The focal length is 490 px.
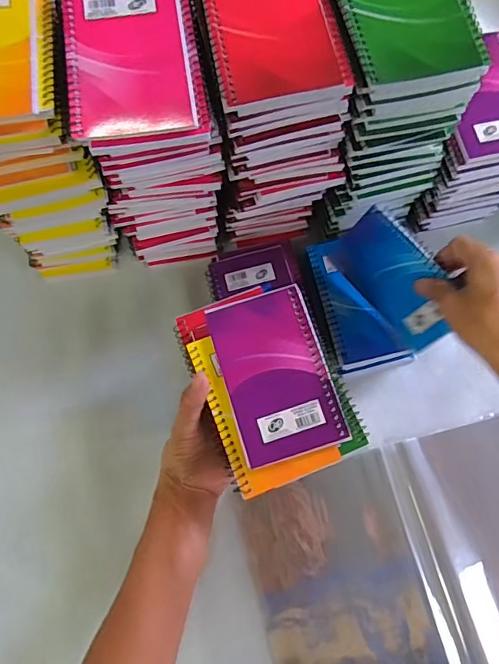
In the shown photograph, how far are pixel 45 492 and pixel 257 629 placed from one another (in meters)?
0.244

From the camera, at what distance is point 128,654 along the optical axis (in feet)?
1.120

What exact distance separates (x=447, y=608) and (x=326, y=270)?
0.340 meters

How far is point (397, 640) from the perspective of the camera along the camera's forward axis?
46.1 cm

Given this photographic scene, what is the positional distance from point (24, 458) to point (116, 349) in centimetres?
14.2

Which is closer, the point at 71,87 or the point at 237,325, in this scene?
the point at 71,87

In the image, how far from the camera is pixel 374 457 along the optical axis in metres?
0.507

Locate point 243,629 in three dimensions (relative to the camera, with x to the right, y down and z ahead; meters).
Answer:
(-0.006, 0.279, 0.469)

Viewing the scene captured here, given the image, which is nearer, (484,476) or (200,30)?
(200,30)

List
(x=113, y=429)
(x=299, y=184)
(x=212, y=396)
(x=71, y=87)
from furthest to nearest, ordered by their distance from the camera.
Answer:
(x=113, y=429)
(x=299, y=184)
(x=212, y=396)
(x=71, y=87)

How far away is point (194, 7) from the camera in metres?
0.353

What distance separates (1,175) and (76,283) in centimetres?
19.9

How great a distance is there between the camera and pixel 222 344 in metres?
0.402

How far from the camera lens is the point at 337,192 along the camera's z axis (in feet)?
1.560

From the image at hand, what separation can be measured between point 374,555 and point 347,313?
9.26 inches

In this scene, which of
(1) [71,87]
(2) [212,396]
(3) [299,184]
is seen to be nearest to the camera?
(1) [71,87]

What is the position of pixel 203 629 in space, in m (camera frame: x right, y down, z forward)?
(-0.043, 0.274, 0.463)

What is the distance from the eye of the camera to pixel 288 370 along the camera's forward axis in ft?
1.287

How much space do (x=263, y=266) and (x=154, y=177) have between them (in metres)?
0.149

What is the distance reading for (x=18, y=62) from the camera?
334 mm

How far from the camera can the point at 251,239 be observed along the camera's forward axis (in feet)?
1.839

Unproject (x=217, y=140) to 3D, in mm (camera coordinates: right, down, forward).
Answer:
(-24, -144, 366)

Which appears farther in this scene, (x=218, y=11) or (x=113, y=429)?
(x=113, y=429)
